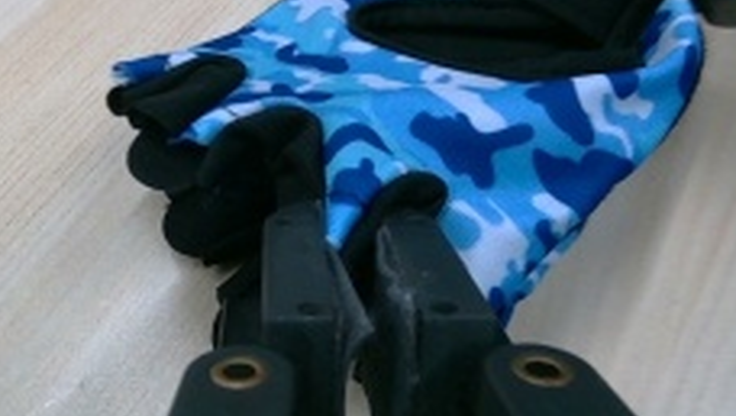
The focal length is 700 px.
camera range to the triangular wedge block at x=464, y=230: no triangular wedge block in view
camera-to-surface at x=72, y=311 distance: 5.4 in
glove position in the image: x=414, y=114
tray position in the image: not in the image
